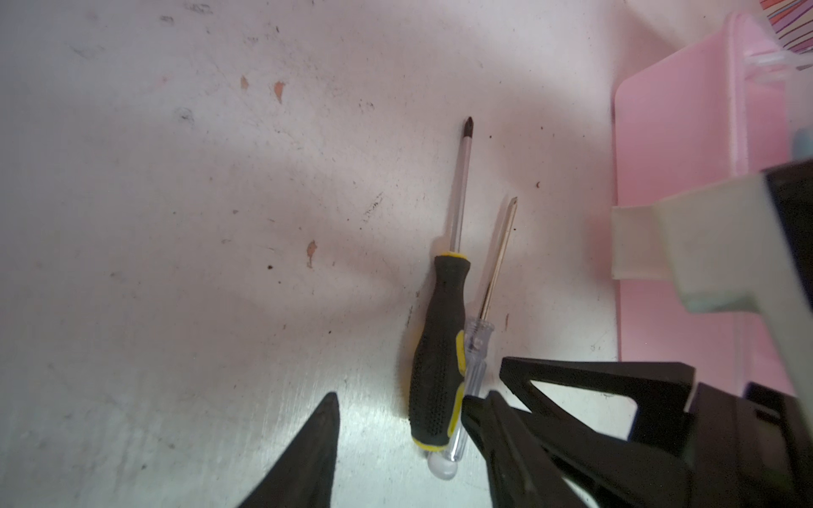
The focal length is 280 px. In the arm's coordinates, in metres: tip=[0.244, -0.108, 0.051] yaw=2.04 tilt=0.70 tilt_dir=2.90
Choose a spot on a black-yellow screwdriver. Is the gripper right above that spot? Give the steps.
Black-yellow screwdriver: pixel (438, 364)
Where the gripper would land: (361, 370)
Gap right in the picture ≈ 0.029 m
Gap up in the picture ≈ 0.004 m
Picture right, in the arm's axes = (cos(yaw), sin(yaw)) = (cos(2.04), sin(2.04)) = (-0.452, 0.892)
Picture up, in the arm's axes = (-sin(yaw), cos(yaw)) = (-0.892, -0.452)
Move = gap right * picture right + gap up * picture up = 0.029 * (-0.452, 0.892) + 0.004 * (-0.892, -0.452) = (-0.017, 0.024) m
Target = tip + move = (0.244, -0.108) + (-0.017, 0.024) = (0.227, -0.084) m
Length of the move = sqrt((-0.017)^2 + 0.024^2) = 0.029 m
Lined up (within 0.02 m)? 0.029 >= 0.02, so no
